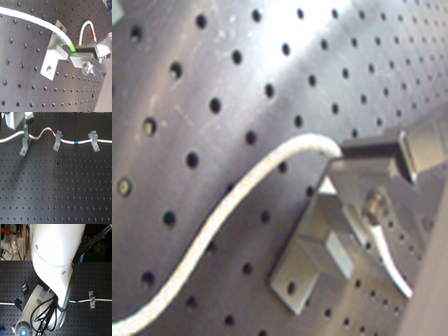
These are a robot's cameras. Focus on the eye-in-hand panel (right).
the fixture located at (323, 250) camera depth: 148 mm
viewer distance to the surface at (336, 245): 147 mm
the surface at (273, 219) depth estimate: 157 mm
the surface at (197, 179) observed depth: 130 mm
est. distance the surface at (307, 279) to the fixture located at (323, 250): 27 mm
